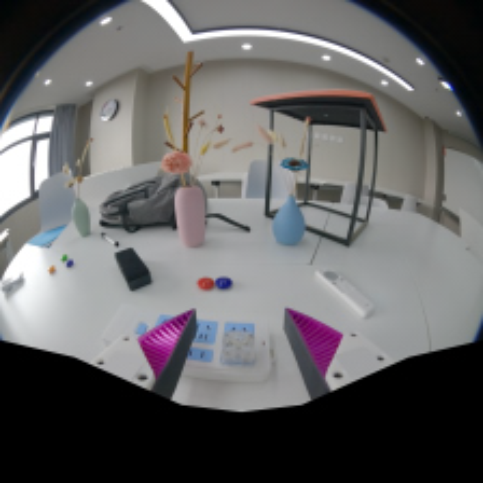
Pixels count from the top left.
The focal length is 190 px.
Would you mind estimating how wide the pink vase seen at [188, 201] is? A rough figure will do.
0.07 m
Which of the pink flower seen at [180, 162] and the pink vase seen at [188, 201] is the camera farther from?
the pink vase
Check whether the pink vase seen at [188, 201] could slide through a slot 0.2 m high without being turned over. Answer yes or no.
yes
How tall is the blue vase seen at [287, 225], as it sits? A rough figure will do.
0.11 m
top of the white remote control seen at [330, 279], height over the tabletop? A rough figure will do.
0.02 m
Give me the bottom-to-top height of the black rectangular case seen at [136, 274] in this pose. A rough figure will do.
0.04 m
